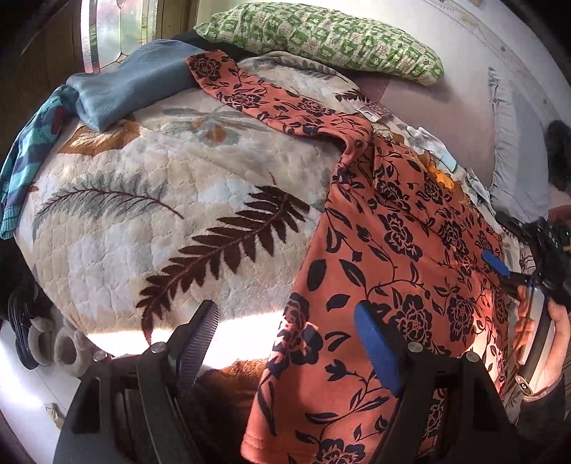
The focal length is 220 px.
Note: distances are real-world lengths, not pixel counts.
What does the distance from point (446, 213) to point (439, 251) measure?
3.09 inches

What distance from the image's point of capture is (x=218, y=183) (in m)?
0.216

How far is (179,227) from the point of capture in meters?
0.185

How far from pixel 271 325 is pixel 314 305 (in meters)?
0.040

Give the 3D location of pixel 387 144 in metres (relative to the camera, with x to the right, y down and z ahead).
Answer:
(0.177, -0.173, 0.319)

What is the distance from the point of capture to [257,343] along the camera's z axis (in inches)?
6.49

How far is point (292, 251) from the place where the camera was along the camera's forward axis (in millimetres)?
208

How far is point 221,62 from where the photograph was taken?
0.335 metres

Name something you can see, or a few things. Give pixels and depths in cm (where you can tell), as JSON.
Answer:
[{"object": "blue-grey garment", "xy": [125, 93], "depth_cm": 22.2}, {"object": "green patterned pillow", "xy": [321, 36]}, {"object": "striped teal cloth", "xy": [29, 161]}, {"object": "fern-patterned blanket", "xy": [150, 200], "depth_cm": 18.8}]

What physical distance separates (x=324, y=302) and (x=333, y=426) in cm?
11.6

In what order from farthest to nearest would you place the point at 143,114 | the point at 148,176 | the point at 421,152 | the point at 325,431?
the point at 421,152, the point at 143,114, the point at 148,176, the point at 325,431

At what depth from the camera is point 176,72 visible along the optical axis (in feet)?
0.930

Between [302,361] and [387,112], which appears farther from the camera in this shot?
[387,112]

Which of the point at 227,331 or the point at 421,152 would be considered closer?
the point at 227,331

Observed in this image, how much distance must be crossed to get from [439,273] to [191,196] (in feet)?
1.037

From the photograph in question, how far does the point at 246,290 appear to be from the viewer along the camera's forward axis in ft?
0.589

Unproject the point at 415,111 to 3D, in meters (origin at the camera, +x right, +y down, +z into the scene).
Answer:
(0.377, -0.386, 0.460)

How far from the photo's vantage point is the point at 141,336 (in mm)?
141
